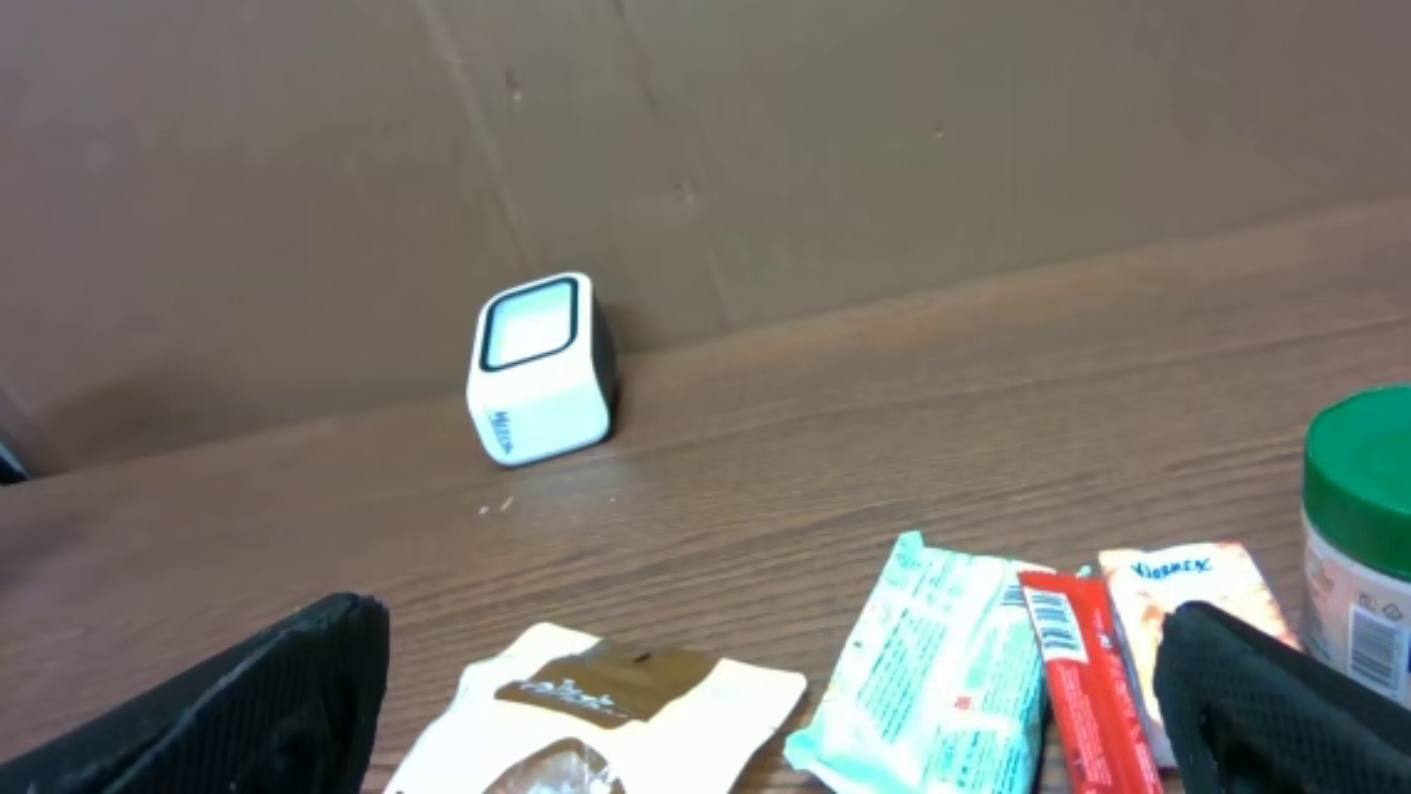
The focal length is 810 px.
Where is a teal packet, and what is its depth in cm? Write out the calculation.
Location: (928, 710)
Opposite edges: (842, 652), (1043, 710)
Size in pixels = √((1043 − 842)² + (710 − 652)²) = 209 px
True size ≈ 6.8 cm
Distance from the camera = focal length × true size / size in pixels = 810 × 6.8 / 209 = 26.4 cm
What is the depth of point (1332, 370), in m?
0.399
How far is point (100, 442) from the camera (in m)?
0.842
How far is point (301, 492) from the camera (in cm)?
61.9
